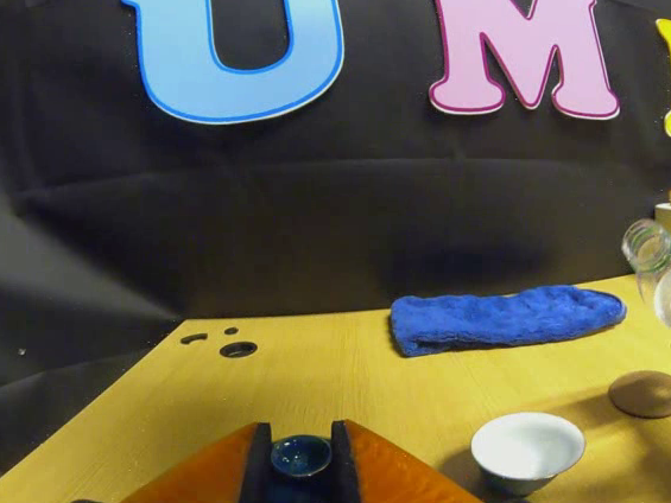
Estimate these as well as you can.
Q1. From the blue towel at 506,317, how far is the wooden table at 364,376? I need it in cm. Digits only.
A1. 23.1

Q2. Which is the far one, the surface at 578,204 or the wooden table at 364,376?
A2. surface at 578,204

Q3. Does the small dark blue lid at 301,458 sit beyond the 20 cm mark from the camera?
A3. no

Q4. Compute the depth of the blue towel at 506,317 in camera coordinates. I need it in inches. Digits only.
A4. 19.8

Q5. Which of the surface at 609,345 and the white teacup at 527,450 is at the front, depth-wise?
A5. white teacup at 527,450

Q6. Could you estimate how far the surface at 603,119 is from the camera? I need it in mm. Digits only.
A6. 473

